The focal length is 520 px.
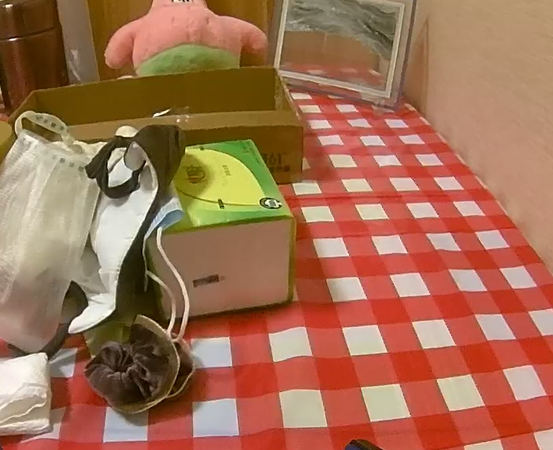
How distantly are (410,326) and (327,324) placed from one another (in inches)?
2.47

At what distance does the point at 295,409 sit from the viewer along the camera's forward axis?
30.1cm

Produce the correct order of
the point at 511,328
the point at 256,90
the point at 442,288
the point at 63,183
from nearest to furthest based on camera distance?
the point at 63,183 → the point at 511,328 → the point at 442,288 → the point at 256,90

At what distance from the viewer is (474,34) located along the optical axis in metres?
0.56

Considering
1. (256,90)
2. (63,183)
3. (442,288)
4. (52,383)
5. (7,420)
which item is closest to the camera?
(7,420)

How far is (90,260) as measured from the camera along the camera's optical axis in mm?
340

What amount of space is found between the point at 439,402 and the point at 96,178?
27.4 centimetres

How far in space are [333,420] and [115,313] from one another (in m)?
0.15

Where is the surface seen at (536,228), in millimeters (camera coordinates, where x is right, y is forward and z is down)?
(260, 468, -7)

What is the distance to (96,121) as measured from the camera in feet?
2.24

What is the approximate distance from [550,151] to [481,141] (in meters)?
0.14

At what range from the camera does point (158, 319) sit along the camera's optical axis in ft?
1.15

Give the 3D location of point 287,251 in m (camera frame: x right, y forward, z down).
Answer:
(0.008, 0.351, 0.018)

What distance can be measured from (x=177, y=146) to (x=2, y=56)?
52.3cm

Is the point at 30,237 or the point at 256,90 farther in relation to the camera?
the point at 256,90

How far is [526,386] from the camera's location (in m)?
0.32

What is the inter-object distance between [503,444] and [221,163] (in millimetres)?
281

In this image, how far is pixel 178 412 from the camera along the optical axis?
0.29 m

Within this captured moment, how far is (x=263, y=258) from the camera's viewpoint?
35.0cm

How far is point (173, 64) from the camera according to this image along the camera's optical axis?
0.71 m

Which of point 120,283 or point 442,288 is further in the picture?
point 442,288

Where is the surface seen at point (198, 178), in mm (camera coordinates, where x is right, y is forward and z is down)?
(-55, 369, -34)

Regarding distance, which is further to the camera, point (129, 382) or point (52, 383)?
point (52, 383)
